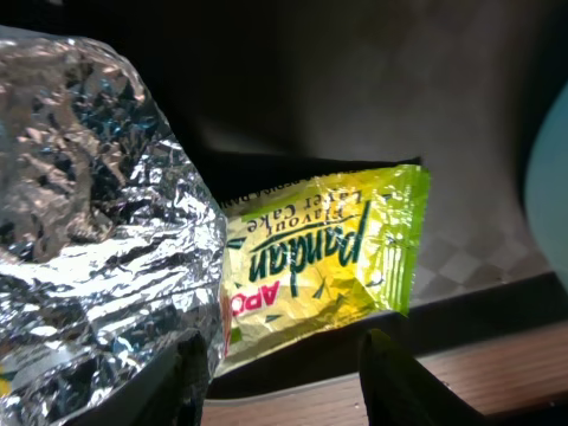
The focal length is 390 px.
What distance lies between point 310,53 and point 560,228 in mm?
82

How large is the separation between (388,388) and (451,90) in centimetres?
8.1

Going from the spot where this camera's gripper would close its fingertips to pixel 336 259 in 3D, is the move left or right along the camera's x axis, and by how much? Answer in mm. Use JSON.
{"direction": "right", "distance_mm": 19}

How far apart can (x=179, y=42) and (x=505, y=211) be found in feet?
0.377

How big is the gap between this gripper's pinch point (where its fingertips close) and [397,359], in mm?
32

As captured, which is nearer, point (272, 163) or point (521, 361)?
point (272, 163)

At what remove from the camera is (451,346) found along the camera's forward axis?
0.463 ft

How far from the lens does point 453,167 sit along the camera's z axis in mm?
120

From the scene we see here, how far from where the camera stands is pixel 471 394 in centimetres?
18.7

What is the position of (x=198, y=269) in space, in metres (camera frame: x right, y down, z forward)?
(-0.022, 0.014, 0.098)

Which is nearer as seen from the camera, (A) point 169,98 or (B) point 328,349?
(A) point 169,98

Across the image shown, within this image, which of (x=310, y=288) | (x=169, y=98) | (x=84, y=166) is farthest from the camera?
(x=310, y=288)

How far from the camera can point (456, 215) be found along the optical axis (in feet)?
0.423

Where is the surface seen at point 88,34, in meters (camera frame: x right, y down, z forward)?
(-0.047, -0.043, 0.091)

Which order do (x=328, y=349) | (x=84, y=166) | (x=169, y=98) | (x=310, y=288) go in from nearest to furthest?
1. (x=84, y=166)
2. (x=169, y=98)
3. (x=310, y=288)
4. (x=328, y=349)

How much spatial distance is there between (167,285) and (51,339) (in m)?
0.030

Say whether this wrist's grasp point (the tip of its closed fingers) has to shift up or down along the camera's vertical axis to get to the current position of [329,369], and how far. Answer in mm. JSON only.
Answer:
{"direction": "down", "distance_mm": 24}

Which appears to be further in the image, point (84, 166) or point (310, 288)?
point (310, 288)

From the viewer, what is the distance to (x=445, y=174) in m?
0.121

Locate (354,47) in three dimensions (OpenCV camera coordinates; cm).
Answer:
(1.8, -4.2, 9.9)

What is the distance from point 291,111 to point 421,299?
0.089 m

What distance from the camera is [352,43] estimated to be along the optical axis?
9.8 cm

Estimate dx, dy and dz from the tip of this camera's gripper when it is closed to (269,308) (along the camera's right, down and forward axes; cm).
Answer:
(-0.3, -0.4, 2.6)

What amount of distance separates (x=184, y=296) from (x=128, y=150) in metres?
0.041

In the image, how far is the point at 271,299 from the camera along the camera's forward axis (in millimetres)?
120

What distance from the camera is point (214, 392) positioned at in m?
0.144

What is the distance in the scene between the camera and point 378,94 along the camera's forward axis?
106 millimetres
